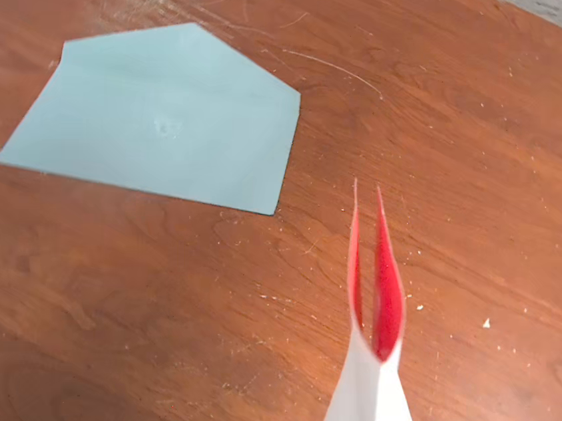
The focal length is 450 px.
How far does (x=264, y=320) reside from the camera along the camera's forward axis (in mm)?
339

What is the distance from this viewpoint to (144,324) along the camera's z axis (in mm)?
339

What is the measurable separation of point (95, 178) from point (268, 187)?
0.445ft

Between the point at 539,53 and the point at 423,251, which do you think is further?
the point at 539,53

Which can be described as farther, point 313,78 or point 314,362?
point 313,78

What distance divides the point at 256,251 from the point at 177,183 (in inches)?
3.46

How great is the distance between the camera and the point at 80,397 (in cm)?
31.5

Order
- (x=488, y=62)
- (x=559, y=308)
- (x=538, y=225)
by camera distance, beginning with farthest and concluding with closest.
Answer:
(x=488, y=62), (x=538, y=225), (x=559, y=308)

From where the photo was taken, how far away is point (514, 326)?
1.092ft

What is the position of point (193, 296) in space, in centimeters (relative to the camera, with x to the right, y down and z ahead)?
(-6.0, 5.9, 34.9)

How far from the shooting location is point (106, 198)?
1.281 ft

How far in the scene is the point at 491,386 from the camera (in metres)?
0.311

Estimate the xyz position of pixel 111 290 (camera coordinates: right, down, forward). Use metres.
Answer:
(-0.116, 0.054, 0.351)

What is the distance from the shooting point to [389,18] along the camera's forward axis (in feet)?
1.707

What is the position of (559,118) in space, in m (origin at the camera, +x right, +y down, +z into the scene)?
(0.309, -0.096, 0.449)

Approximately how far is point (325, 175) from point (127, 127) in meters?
0.176

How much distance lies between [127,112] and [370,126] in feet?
0.725

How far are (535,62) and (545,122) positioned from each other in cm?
9.3

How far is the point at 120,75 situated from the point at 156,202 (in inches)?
5.50

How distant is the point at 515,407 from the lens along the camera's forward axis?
0.995ft

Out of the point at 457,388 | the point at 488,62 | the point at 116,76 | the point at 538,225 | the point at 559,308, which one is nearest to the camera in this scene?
the point at 457,388

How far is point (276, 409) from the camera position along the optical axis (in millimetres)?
307

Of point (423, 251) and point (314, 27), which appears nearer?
point (423, 251)
